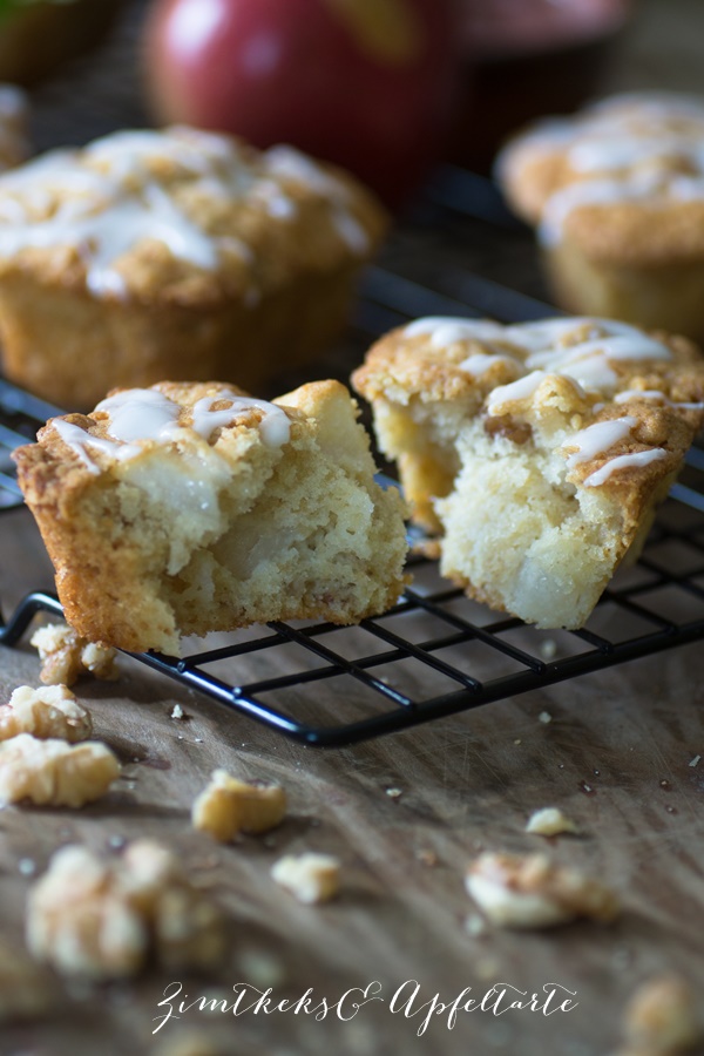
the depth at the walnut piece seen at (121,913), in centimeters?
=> 28.0 centimeters
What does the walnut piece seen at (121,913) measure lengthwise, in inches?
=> 1.1 inches
